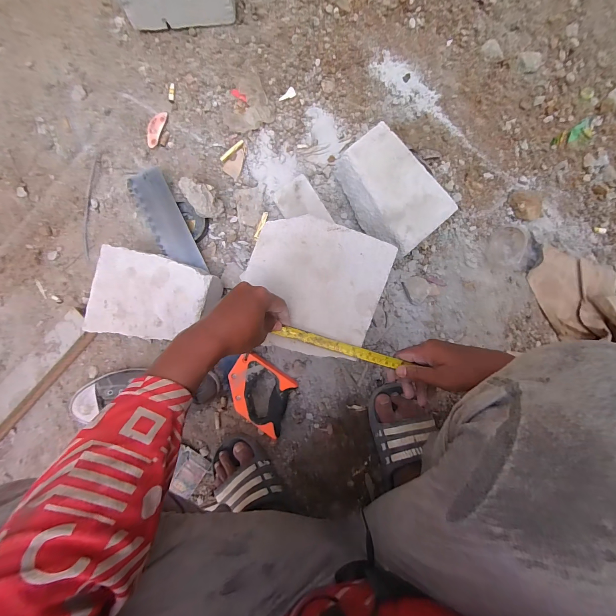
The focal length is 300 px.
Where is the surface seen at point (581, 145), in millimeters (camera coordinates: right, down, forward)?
(532, -317, 586)

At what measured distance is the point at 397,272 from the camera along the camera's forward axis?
58.6 cm

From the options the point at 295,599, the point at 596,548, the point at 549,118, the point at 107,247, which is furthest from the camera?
the point at 549,118

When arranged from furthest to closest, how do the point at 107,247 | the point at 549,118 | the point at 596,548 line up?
1. the point at 549,118
2. the point at 107,247
3. the point at 596,548

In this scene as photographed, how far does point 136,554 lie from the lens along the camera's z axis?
228 millimetres

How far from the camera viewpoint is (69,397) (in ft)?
1.901

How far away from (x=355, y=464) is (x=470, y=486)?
1.335 ft

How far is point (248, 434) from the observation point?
1.991 ft

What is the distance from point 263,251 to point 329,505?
0.506 meters

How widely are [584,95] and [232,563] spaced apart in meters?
0.970

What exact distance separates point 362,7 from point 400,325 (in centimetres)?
62.2

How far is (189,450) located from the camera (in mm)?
599

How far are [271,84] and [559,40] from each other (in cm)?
57.2

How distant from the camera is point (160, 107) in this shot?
608mm

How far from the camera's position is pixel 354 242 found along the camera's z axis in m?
0.443

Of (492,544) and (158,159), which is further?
(158,159)

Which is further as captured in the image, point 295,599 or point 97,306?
point 97,306

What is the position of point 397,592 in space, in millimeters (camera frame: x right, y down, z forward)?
(80, 256, 271)

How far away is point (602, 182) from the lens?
581 millimetres

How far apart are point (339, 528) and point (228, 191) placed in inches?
24.06

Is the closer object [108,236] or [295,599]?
[295,599]

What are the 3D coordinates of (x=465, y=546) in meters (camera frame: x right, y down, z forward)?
(0.124, 0.188, 0.237)

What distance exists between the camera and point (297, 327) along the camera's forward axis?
0.438 m
